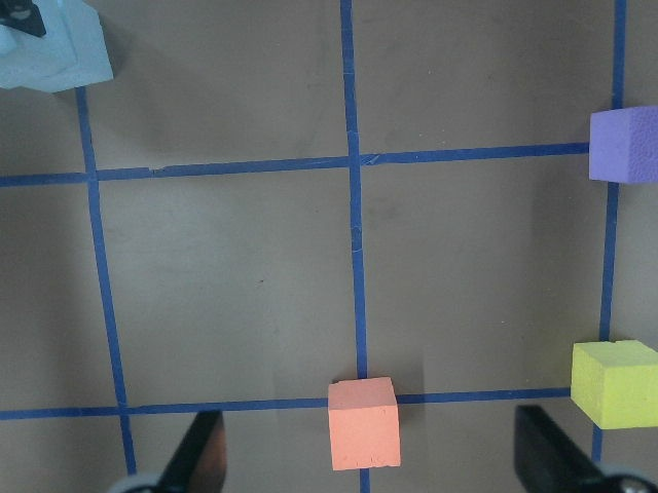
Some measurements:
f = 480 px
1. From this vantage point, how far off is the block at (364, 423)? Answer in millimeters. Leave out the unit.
420
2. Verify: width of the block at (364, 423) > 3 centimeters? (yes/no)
Yes
